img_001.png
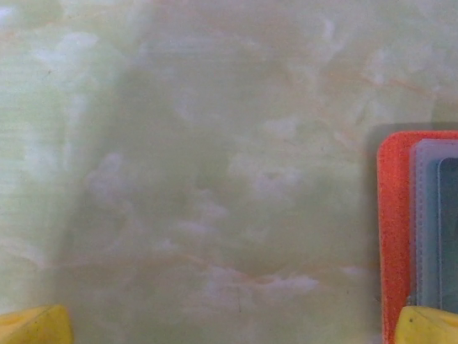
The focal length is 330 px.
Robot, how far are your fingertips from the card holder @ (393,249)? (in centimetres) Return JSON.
{"value_cm": 5.2}

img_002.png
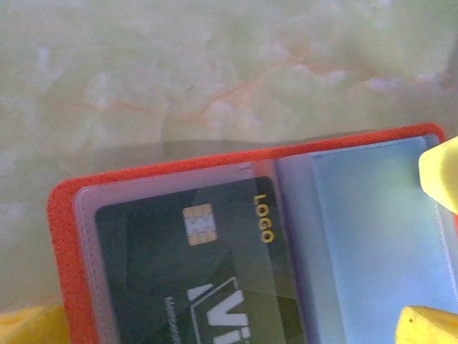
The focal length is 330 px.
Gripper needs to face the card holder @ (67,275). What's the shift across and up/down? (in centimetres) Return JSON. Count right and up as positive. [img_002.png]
{"right_cm": -4.4, "up_cm": 1.1}

